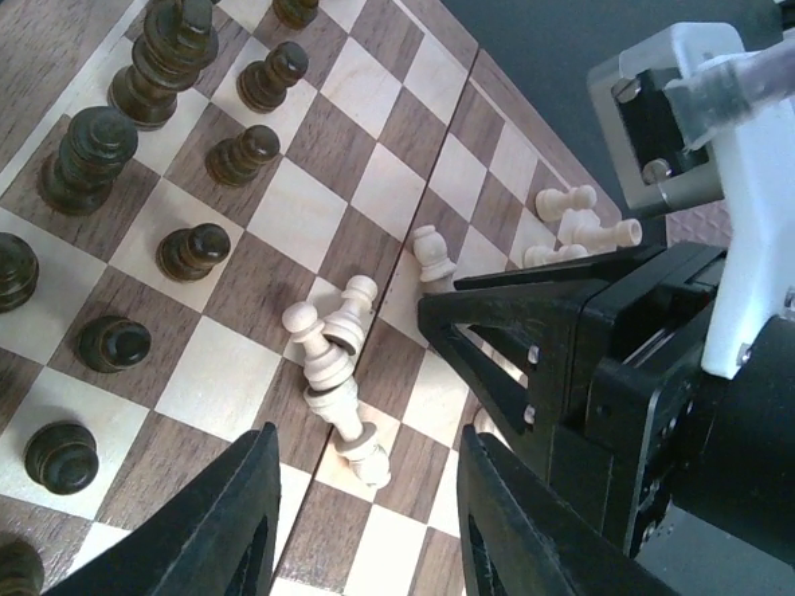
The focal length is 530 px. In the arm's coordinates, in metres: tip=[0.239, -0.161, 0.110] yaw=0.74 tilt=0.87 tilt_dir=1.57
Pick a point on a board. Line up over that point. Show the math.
Board: pixel (399, 142)
Spot straight below the gripper: (208, 420)
Gap right in the image ≈ 0.073 m
Gap up in the image ≈ 0.104 m
Image right, in the arm's axes = (cos(yaw), sin(yaw)) = (cos(0.74), sin(0.74)) = (0.738, 0.674)
Image up, in the arm's axes = (-sin(yaw), cos(yaw)) = (-0.674, 0.738)
Move = gap right * image right + gap up * image up = 0.073 * (0.738, 0.674) + 0.104 * (-0.674, 0.738) = (-0.016, 0.126) m
Target = tip + move = (0.239, -0.161) + (-0.016, 0.126) = (0.223, -0.035) m
Distance to move = sqrt((-0.016)^2 + 0.126^2) = 0.127 m
Lined up before the move (within 0.02 m)? 0.127 >= 0.02, so no
